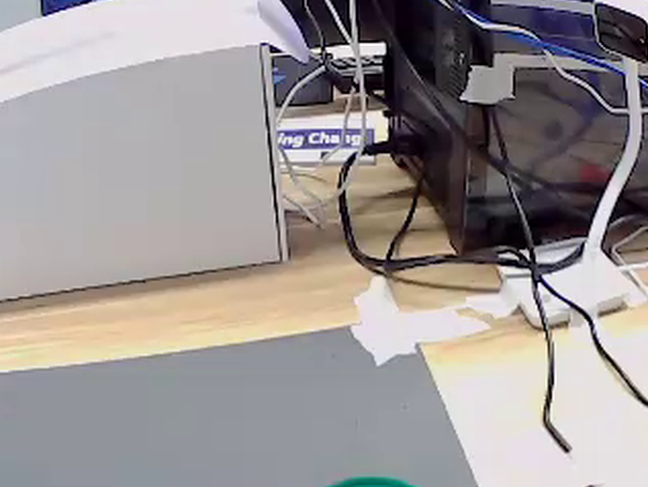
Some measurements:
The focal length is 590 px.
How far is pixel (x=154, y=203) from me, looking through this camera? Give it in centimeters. 44.4
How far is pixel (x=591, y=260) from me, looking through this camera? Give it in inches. 16.7
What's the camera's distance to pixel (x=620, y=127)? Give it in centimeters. 43.9
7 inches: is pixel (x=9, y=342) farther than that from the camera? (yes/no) Yes.
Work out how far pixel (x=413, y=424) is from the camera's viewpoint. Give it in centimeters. 34.0
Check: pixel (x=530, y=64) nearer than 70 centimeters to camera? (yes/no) Yes.
